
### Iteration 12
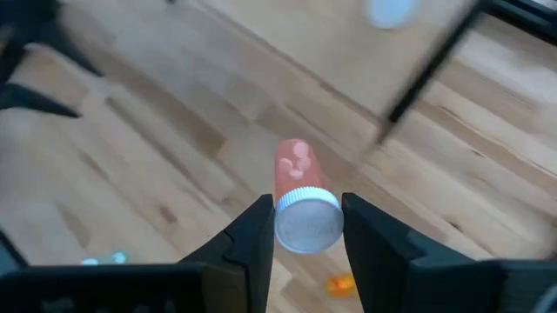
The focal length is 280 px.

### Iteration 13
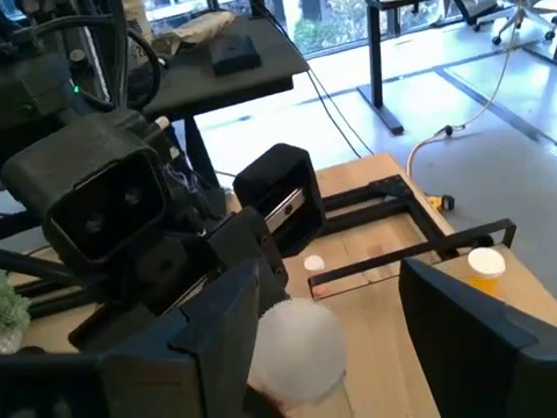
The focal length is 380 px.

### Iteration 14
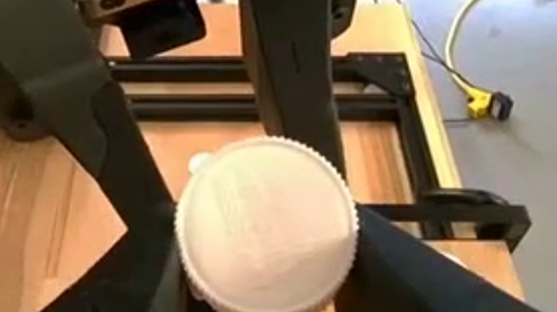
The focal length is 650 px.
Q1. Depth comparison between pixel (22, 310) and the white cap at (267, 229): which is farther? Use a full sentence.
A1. Between the white cap at (267, 229) and pixel (22, 310), the one that lies farther from the camera is pixel (22, 310).

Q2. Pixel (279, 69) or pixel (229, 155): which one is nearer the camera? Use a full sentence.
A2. Of pixel (279, 69) and pixel (229, 155), the one in front from the camera's view is pixel (229, 155).

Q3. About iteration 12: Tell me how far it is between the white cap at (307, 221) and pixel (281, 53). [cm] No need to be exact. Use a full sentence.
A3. The Euclidean distance from the white cap at (307, 221) to pixel (281, 53) measures 34 centimeters.

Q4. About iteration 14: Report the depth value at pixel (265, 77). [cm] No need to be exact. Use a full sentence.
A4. Pixel (265, 77) has a depth from the camera of 14 centimeters.

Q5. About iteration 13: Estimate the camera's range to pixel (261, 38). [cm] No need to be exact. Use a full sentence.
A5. Along the camera's viewing axis, pixel (261, 38) is 102 centimeters out.

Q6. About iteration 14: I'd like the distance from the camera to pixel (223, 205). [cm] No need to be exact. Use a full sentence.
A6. Along the camera's viewing axis, pixel (223, 205) is 9 centimeters out.

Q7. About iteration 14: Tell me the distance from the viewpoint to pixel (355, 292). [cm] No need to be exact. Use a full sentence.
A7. Pixel (355, 292) appears at a camera distance of 9 centimeters.

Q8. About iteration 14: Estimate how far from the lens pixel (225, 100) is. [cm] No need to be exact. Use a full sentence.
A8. In camera coordinates, pixel (225, 100) has a depth of 63 centimeters.

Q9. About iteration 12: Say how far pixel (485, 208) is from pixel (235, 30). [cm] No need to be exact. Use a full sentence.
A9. In the real scene, pixel (485, 208) and pixel (235, 30) are separated by 41 centimeters, point to point.

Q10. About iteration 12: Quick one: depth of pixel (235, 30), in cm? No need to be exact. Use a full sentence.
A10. In camera coordinates, pixel (235, 30) has a depth of 42 centimeters.

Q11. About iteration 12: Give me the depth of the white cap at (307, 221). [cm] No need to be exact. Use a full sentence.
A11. In camera coordinates, the white cap at (307, 221) has a depth of 10 centimeters.

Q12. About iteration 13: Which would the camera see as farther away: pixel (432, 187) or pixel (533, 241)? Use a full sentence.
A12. Given pixel (432, 187) and pixel (533, 241), the farther one from the lens is pixel (432, 187).

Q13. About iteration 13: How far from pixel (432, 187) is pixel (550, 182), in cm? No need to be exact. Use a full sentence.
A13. Taking depth into account, pixel (550, 182) and pixel (432, 187) are 55 centimeters apart.

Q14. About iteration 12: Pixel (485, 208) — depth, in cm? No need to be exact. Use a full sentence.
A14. The camera is separated from pixel (485, 208) by 33 centimeters.

